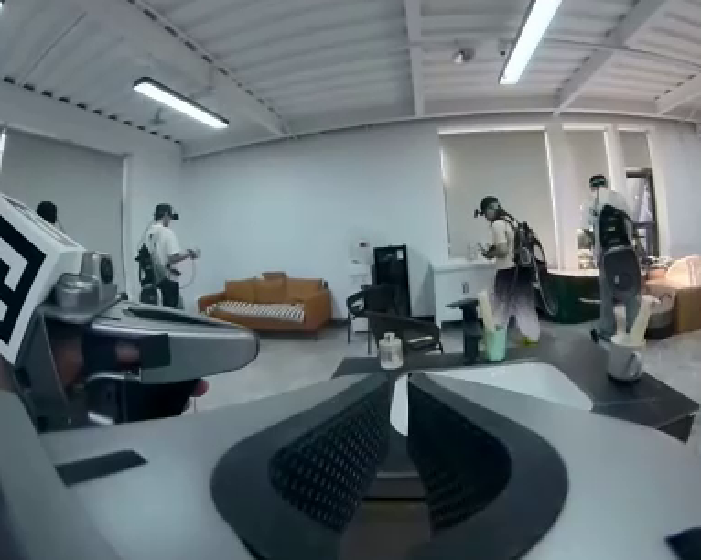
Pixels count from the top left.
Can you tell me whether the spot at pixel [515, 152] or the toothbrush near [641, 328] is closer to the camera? toothbrush near [641, 328]
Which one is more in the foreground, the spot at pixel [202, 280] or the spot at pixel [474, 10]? spot at pixel [474, 10]
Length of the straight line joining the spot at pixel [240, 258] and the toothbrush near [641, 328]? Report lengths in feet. 13.9
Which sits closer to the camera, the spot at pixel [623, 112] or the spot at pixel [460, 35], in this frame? spot at pixel [460, 35]
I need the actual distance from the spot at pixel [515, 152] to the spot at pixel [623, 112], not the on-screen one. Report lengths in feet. 5.8
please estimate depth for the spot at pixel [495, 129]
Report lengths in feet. 9.8
